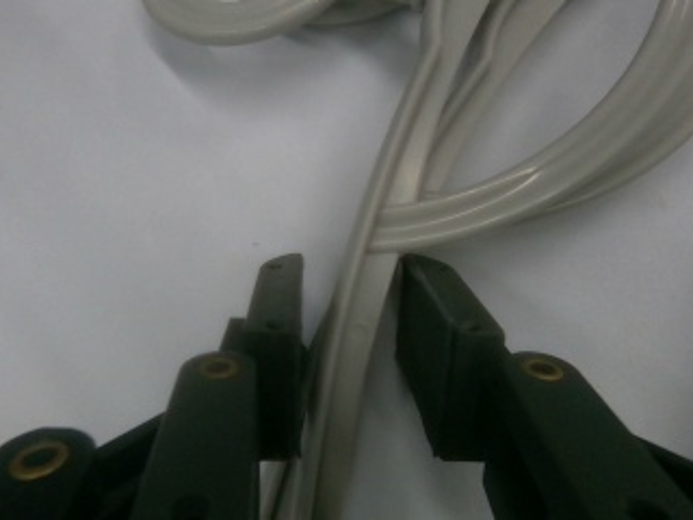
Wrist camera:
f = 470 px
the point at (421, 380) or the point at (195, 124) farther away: The point at (195, 124).
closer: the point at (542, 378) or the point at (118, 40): The point at (542, 378).
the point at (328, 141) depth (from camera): 0.124 meters.
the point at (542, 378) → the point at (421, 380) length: 0.021 meters.
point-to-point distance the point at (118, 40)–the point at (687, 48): 0.141 meters.
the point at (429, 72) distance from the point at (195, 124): 0.066 meters.
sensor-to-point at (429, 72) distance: 0.098 meters.
